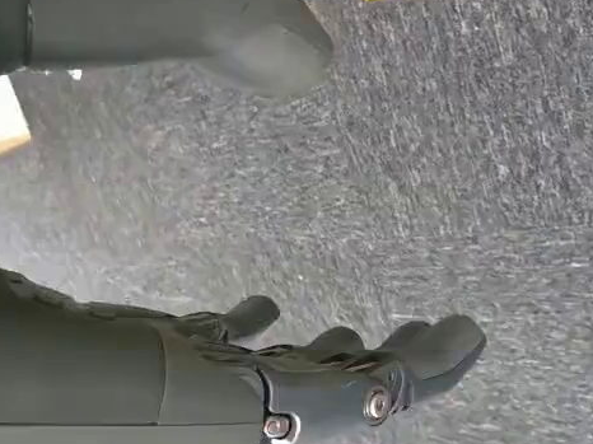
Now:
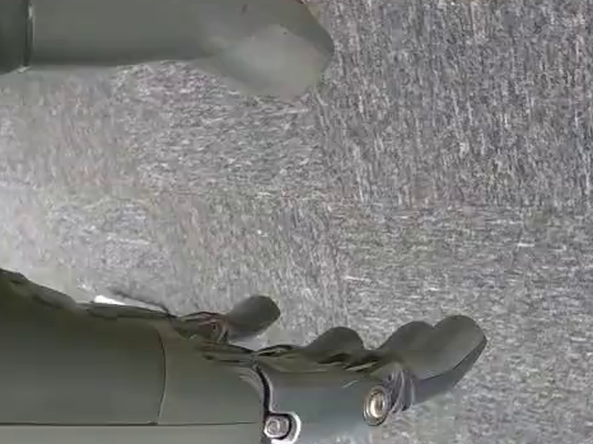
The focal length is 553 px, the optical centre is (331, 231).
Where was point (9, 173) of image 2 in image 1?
[54, 243]
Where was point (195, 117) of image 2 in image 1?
[229, 169]
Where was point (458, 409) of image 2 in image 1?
out of view
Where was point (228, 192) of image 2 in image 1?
[267, 240]
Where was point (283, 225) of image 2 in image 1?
[324, 268]
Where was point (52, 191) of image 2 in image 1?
[96, 256]
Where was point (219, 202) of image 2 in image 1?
[259, 252]
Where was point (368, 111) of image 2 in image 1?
[400, 144]
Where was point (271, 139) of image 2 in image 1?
[306, 183]
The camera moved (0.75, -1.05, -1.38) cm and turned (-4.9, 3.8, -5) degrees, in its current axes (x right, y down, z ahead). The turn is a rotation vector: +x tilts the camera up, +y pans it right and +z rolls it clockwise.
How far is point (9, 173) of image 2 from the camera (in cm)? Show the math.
In image 1: (54, 243)
Lens distortion: small
Corrected for the turn = (54, 243) rotated by (4.9, -3.8, 5) degrees = (7, 168)
Parallax in y = 168 − 173 = -5 px, too small to triangulate
Depth by eye ≈ 160.1 cm
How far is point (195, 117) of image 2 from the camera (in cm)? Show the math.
In image 1: (229, 169)
Lens distortion: small
Corrected for the turn = (229, 169) rotated by (4.9, -3.8, 5) degrees = (197, 109)
Parallax in y = 109 − 117 = -8 px, too small to triangulate
Depth by eye ≈ 101.4 cm
